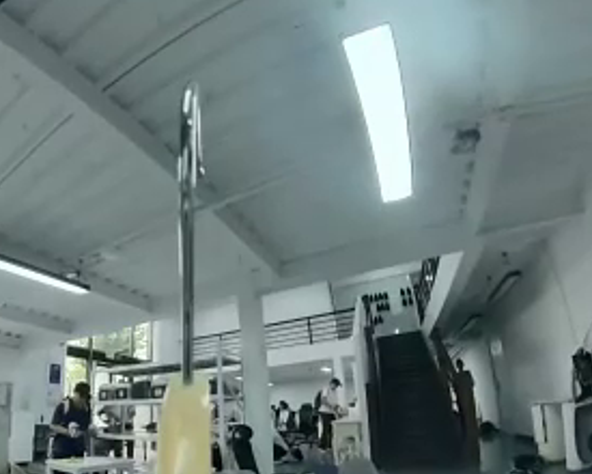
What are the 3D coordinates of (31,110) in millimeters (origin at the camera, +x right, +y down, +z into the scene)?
(-1397, -811, 1446)

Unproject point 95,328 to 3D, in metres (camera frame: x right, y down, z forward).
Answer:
(-3.011, 1.313, 4.161)

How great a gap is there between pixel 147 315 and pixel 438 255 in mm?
3638

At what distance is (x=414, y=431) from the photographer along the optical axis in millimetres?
5391

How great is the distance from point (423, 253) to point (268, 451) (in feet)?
8.382

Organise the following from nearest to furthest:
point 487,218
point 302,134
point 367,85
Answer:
point 367,85 < point 302,134 < point 487,218

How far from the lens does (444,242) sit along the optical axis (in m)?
3.374

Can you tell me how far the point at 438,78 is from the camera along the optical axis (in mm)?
1920

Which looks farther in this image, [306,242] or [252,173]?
[306,242]

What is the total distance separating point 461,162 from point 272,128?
1.531 m

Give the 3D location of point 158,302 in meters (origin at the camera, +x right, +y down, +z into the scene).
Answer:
(-1.837, 0.849, 4.057)

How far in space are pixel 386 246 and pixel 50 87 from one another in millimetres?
3155

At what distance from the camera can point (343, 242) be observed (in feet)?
11.582

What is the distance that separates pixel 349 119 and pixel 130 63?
1297mm

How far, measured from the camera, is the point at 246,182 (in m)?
2.464

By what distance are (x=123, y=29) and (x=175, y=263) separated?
249.1cm

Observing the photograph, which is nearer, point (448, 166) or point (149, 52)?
point (149, 52)

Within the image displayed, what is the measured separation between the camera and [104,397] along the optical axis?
3264mm

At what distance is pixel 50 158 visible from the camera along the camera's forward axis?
5.789 feet

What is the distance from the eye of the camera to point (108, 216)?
242.5 centimetres

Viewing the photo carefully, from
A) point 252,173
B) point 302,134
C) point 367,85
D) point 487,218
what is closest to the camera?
point 367,85

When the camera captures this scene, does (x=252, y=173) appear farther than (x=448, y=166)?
No

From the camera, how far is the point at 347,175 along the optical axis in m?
2.603
